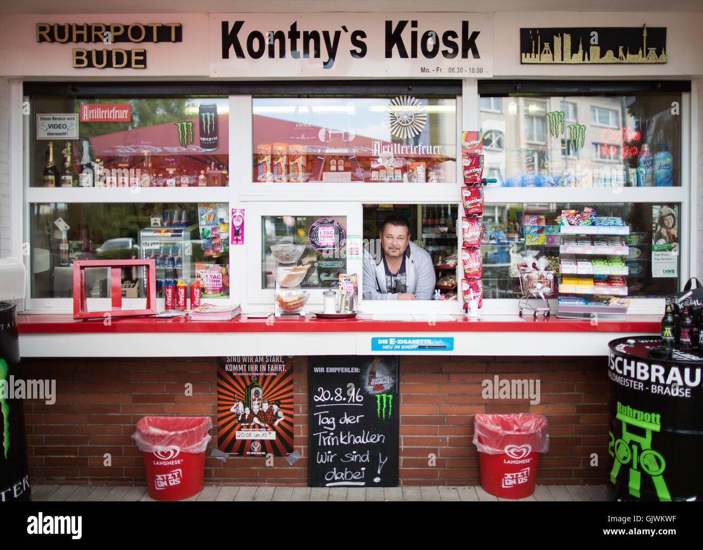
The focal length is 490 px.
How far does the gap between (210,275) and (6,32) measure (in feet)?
7.67

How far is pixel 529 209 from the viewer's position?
12.8 feet

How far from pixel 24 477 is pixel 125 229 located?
1883 mm

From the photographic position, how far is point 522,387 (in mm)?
3637

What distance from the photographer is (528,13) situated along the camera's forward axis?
3.69 meters

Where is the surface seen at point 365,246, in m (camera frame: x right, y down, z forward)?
(0.12, -0.23, 4.00)

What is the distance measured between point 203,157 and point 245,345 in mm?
1599

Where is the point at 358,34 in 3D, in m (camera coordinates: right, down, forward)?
(0.05, -1.79, 3.70)

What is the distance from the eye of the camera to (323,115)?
3.97 m

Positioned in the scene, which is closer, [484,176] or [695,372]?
[695,372]

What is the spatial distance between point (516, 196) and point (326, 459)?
2.47 metres

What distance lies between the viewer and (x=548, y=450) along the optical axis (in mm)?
3516

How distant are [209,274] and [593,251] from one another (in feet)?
9.41

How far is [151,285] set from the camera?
3.62 meters

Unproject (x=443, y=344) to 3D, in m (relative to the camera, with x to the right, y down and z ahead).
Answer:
(0.62, 0.47, 3.35)

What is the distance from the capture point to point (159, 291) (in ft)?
13.0

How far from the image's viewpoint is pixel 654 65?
3.68 meters

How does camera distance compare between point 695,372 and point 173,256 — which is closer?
point 695,372

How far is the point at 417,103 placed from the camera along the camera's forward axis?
12.9ft

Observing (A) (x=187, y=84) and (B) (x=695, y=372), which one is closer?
(B) (x=695, y=372)

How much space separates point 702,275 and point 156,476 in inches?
166
